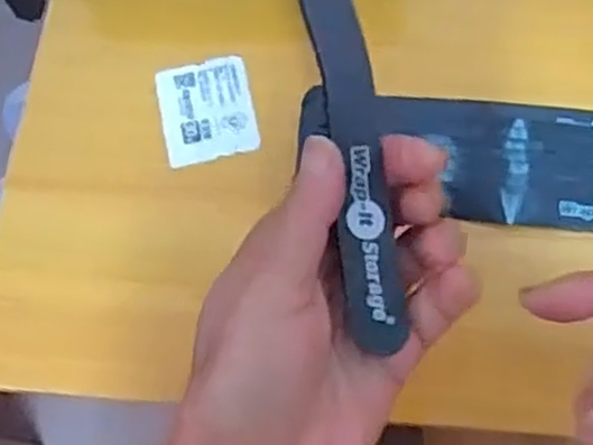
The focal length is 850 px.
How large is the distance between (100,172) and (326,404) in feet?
0.88

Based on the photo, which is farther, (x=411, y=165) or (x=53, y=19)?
(x=53, y=19)

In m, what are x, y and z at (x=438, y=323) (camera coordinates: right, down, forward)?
(0.047, 0.033, 0.277)

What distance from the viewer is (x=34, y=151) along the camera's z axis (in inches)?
18.08

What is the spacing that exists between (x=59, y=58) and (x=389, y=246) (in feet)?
0.92

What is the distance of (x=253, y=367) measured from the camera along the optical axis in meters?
0.24

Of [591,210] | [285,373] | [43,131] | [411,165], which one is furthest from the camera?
[43,131]

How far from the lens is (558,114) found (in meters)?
0.44

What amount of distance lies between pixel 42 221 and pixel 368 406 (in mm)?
260

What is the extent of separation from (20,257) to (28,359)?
0.173ft

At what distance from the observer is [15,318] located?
45.2cm

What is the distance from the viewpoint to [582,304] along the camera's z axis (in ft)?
0.81

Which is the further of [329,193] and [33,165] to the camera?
[33,165]

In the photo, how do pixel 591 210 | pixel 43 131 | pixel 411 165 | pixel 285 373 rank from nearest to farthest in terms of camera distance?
pixel 285 373
pixel 411 165
pixel 591 210
pixel 43 131

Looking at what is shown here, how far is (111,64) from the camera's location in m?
0.49

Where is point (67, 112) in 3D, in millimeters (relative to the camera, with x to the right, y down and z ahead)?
(-126, -61, 475)

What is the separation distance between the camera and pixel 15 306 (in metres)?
0.45

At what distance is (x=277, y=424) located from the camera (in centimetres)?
24.0

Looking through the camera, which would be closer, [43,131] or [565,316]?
[565,316]

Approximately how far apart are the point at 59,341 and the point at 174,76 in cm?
15.5

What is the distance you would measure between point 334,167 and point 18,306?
0.25 metres

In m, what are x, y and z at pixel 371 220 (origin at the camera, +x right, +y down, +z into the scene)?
(0.025, -0.001, 0.274)

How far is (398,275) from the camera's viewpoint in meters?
0.27
